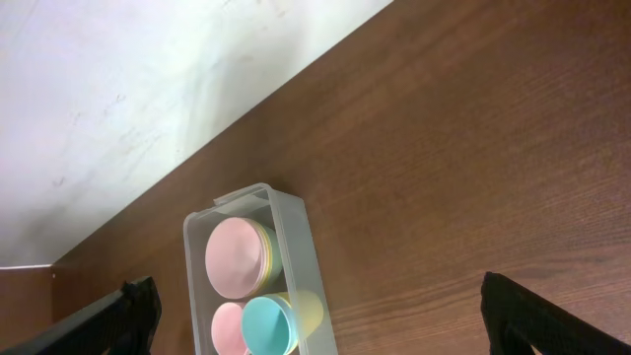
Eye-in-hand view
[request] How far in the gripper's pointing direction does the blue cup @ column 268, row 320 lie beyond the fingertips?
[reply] Looks like 21.4 cm.
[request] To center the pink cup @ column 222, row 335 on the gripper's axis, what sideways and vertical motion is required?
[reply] I'd say 12.9 cm to the left and 32.0 cm down.
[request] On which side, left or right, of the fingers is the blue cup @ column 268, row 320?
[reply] Left, that's it.
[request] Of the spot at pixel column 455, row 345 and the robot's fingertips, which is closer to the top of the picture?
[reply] The robot's fingertips are closer to the top edge than the spot at pixel column 455, row 345.
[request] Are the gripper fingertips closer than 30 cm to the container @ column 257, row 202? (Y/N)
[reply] N.
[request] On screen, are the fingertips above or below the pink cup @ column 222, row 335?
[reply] The fingertips appear above the pink cup @ column 222, row 335 in the image.
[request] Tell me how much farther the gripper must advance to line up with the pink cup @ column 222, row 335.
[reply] 24.3 cm.
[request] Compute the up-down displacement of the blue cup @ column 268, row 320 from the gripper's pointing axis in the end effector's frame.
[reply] A correction of 25.8 cm down.
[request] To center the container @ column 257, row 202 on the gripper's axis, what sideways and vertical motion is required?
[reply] The in-plane displacement from the gripper axis to the container @ column 257, row 202 amounts to 8.7 cm to the left and 17.1 cm down.
